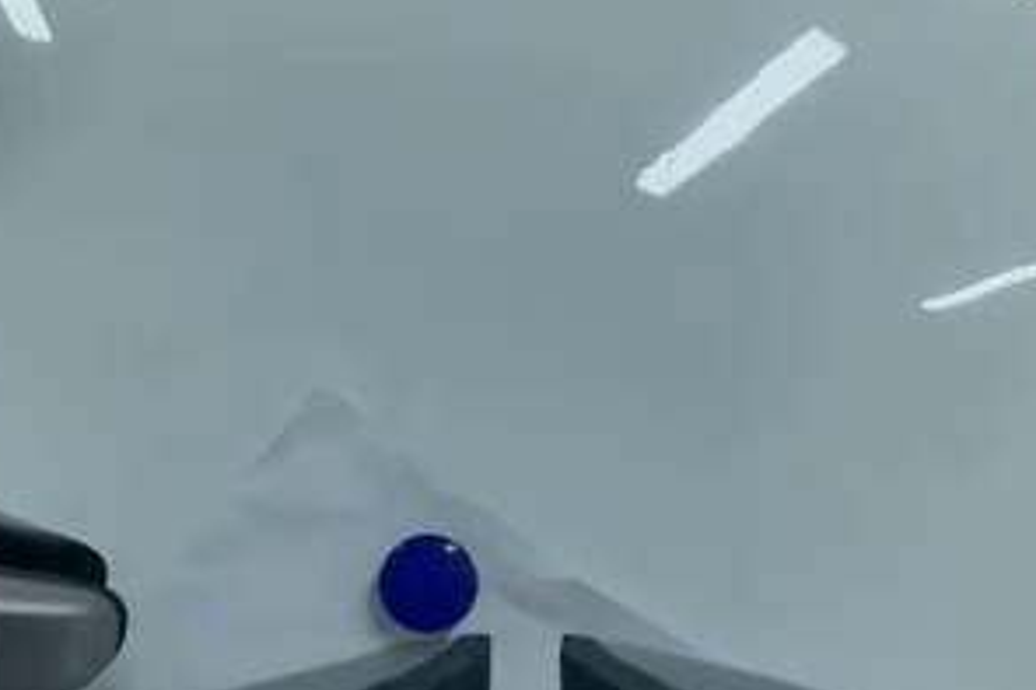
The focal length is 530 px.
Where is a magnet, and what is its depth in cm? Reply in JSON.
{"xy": [428, 586], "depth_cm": 15.3}
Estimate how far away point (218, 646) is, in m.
0.14
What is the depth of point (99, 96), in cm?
20.1
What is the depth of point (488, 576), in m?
0.16
